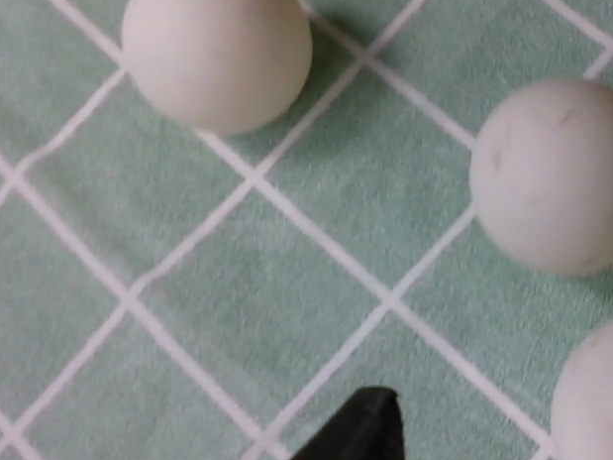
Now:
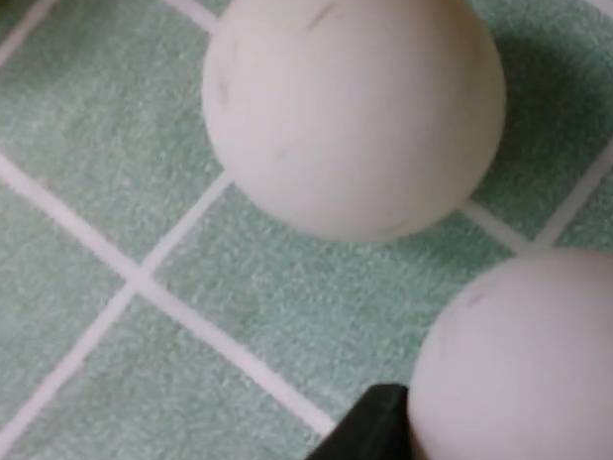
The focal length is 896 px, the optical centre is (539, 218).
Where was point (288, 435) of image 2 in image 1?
[489, 419]
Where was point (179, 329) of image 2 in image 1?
[417, 338]
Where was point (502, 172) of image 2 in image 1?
out of view
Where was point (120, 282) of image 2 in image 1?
[377, 301]
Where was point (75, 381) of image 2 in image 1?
[342, 368]
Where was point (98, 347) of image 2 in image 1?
[359, 345]
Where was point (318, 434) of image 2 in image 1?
[511, 416]
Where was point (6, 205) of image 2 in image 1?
[295, 242]
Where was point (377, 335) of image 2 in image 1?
[555, 350]
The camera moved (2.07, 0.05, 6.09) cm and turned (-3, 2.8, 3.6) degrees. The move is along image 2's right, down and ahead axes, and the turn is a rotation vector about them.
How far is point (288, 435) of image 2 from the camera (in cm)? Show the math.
In image 1: (489, 419)
Lens distortion: small
Without the rotation = (489, 419) rotated by (3, -2.8, -3.6) degrees = (457, 375)
Shift in x = 457 - 288 = 169 px
Pixels from centre = 457 - 539 = -82 px
Depth = (focal length × move right - pixels from centre × move ahead) / shift = (896 × 2.07 - (-82) × 6.09) / 169 = (1854.72 - (-499.38)) / 169 = 2354.1 / 169 = 13.9 cm
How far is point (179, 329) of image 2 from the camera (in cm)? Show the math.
In image 1: (417, 338)
Lens distortion: small
Without the rotation = (417, 338) rotated by (3, -2.8, -3.6) degrees = (379, 300)
Shift in x = 379 - 179 = 200 px
Pixels from centre = 379 - 539 = -160 px
Depth = (focal length × move right - pixels from centre × move ahead) / shift = (896 × 2.07 - (-160) × 6.09) / 200 = (1854.72 - (-974.4)) / 200 = 2829.12 / 200 = 14.1 cm
